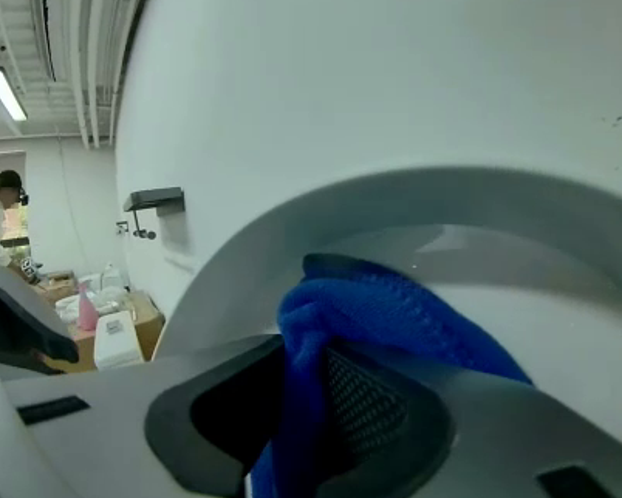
Prompt: How far back from the lens is the spot at (184, 20)?
Options: 342 millimeters | 518 millimeters
Response: 342 millimeters

Prompt: What's the range from the camera to the spot at (167, 232)?
Options: 241 millimeters | 159 millimeters | 365 millimeters | 553 millimeters
Response: 553 millimeters

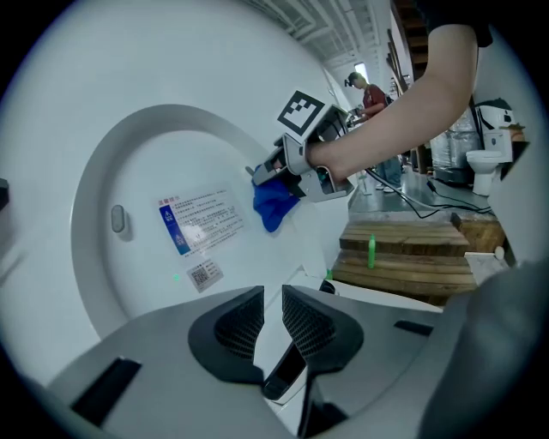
Prompt: How far back from the lens is the cloth at (273, 205)?
Options: 152 millimeters | 272 millimeters | 85 millimeters | 487 millimeters
Response: 272 millimeters

Prompt: What's the range from the camera to the spot at (288, 192)?
Options: 561 millimeters | 119 millimeters | 1219 millimeters | 258 millimeters
Response: 258 millimeters

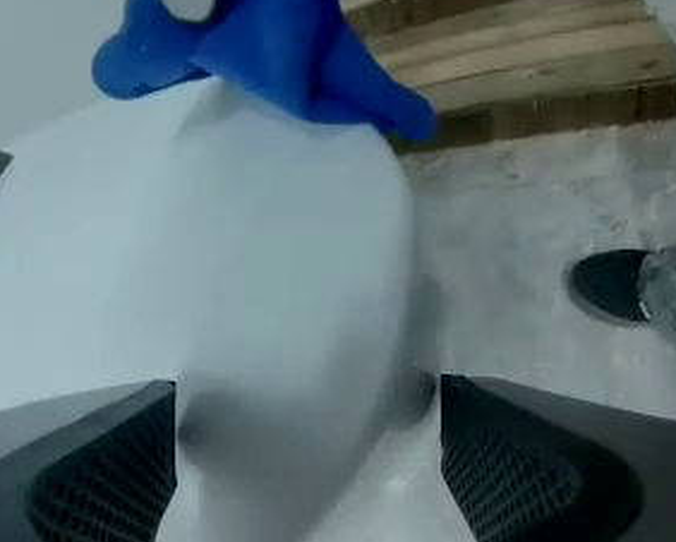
Prompt: How far back from the lens is the spot at (75, 229)?
Options: 920 millimeters | 514 millimeters | 287 millimeters | 161 millimeters
Response: 161 millimeters

Prompt: What's the range from the camera to the spot at (447, 336)?
Options: 960 millimeters | 175 millimeters | 544 millimeters | 308 millimeters
Response: 544 millimeters

